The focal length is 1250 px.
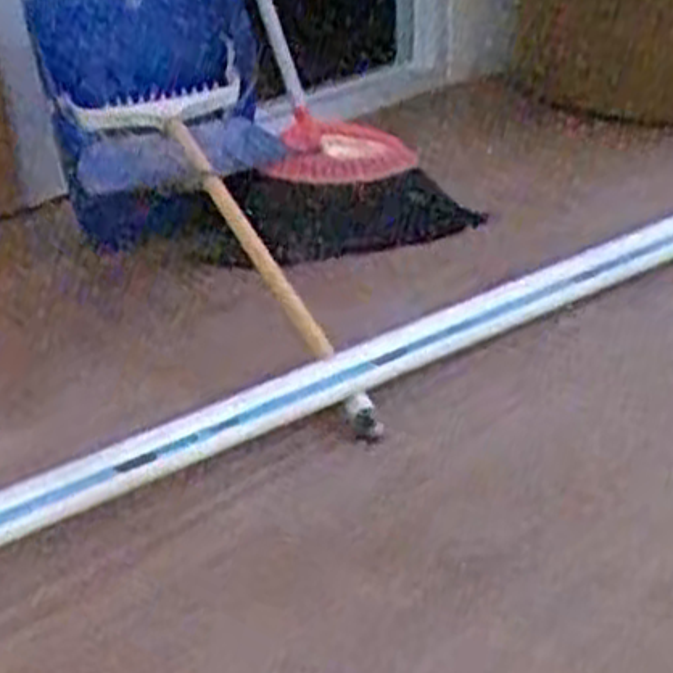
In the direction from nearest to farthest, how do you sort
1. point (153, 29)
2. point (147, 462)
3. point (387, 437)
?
point (147, 462), point (387, 437), point (153, 29)

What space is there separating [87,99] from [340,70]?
0.915 metres

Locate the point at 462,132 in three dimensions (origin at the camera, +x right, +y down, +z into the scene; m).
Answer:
(0.194, -0.312, 1.988)

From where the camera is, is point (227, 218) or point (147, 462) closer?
point (147, 462)

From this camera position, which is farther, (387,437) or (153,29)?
(153,29)

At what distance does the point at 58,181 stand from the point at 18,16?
21.0 centimetres

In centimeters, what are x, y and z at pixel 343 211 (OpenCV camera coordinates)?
(0.8, -16.3, 168.0)

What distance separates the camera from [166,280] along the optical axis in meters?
1.547

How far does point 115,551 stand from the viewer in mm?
1143

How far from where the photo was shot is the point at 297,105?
5.172 ft

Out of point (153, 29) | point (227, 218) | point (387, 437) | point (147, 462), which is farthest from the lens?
point (153, 29)

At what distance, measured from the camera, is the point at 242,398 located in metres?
1.155

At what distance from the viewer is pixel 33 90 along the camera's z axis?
1566 millimetres

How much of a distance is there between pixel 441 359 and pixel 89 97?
588 mm

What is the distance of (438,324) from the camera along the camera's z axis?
1.281m

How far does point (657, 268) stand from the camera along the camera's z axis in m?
1.524

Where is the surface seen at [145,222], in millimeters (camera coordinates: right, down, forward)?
(-235, -138, 1543)

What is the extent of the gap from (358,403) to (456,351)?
138mm

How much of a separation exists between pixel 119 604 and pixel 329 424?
27.7 cm

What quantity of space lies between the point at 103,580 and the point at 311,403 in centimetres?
25.8

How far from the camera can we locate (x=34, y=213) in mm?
1581

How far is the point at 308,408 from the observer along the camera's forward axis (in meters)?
1.197

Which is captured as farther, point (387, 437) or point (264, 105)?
point (264, 105)
